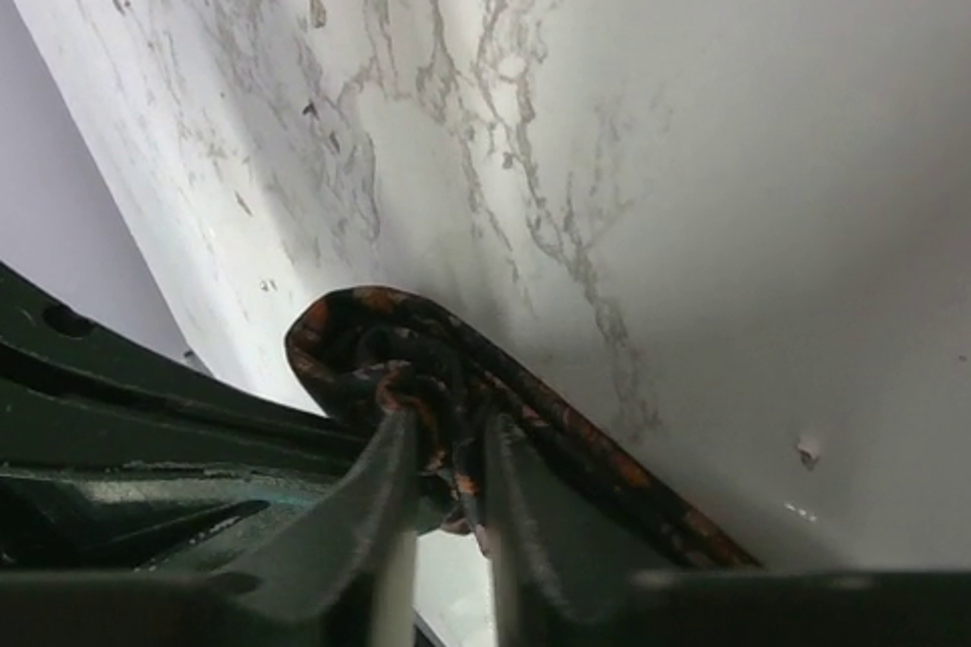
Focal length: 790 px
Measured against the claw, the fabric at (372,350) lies left.
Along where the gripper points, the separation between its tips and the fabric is 2 cm.
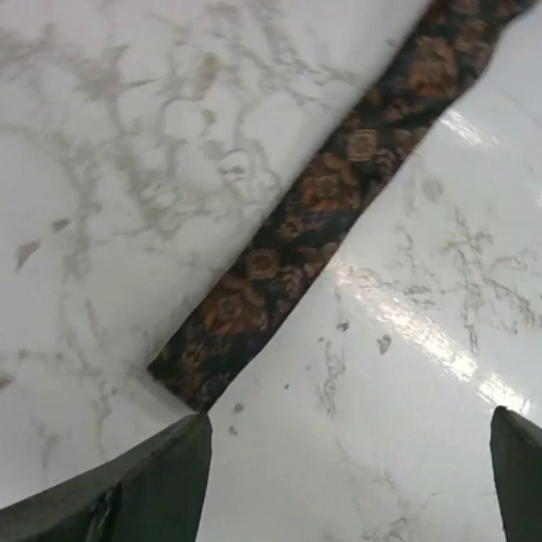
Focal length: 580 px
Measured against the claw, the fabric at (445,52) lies right.
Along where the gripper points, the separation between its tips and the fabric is 25 cm.
